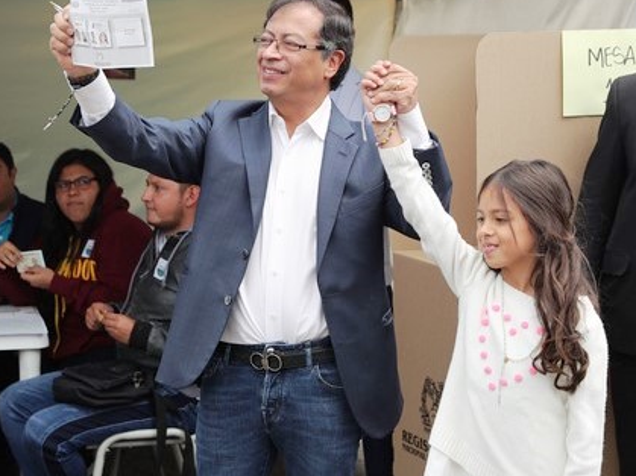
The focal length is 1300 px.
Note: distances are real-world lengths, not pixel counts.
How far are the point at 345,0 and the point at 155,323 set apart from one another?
1.21 metres

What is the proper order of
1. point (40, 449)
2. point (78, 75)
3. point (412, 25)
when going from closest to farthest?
point (78, 75) < point (40, 449) < point (412, 25)

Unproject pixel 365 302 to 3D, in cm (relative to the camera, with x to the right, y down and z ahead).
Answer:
(10, 14, 280)

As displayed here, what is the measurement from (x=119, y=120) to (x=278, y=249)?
0.44 metres

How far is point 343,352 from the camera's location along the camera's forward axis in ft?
9.04

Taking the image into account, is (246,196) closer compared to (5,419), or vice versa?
(246,196)

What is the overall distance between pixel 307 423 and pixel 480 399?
1.21 feet

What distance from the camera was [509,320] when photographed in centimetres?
276

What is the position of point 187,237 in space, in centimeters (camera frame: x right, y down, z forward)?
(-41, 0, 413)

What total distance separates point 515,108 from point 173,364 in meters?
1.27

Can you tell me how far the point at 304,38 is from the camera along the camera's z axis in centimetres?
270

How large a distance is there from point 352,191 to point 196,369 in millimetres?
502

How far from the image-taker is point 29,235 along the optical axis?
538 cm

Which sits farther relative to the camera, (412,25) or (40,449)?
(412,25)

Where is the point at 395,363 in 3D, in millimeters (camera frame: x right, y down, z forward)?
(172, 278, 2891)

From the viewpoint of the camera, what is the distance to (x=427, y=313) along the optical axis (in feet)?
12.3

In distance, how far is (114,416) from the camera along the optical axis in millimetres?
4140

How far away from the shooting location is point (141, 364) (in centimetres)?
416

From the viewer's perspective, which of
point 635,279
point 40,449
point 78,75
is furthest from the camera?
point 40,449

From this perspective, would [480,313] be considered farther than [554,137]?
No

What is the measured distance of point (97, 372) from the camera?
13.7 ft

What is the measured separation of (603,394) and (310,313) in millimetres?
629

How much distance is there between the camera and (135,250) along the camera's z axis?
15.3ft
